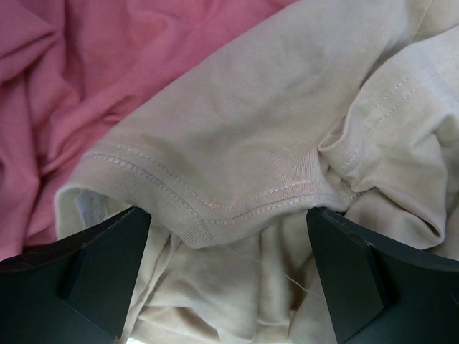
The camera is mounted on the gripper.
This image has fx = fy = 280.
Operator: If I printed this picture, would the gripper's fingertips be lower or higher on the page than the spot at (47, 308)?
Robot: higher
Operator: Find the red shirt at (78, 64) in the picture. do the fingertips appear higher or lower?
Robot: lower
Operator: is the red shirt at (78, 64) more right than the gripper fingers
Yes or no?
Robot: no
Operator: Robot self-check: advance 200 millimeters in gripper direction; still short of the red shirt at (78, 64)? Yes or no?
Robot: no
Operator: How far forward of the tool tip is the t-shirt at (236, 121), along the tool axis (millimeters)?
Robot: 28
